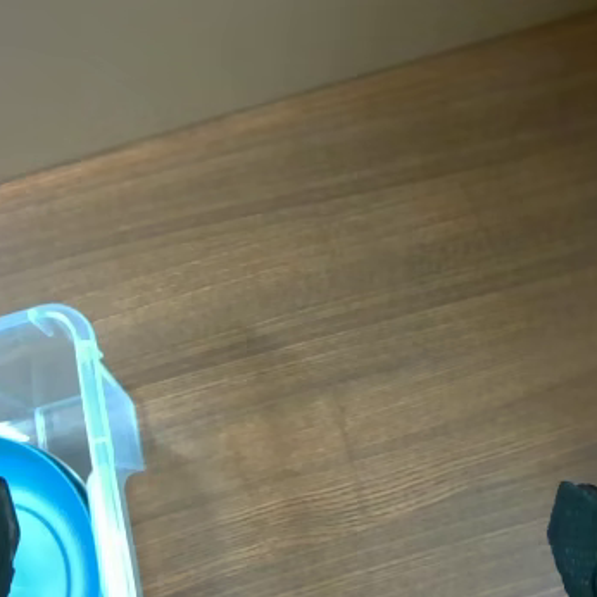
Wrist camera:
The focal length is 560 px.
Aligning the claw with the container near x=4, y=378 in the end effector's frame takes 7.7 inches left and 5.1 inches down.
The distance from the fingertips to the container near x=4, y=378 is 13.3 inches.
